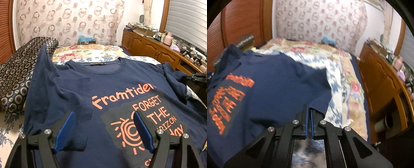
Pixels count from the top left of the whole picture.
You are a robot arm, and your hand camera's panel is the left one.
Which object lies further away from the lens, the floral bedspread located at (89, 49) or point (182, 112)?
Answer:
The floral bedspread located at (89, 49)
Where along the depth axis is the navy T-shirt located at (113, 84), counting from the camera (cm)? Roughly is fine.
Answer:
27 centimetres
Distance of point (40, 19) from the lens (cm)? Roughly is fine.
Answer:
133 centimetres
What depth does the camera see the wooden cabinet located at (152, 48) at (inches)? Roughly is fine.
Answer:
56 inches
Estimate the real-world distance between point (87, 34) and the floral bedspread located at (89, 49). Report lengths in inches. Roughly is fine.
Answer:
36 inches
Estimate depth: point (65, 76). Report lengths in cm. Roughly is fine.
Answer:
26 centimetres
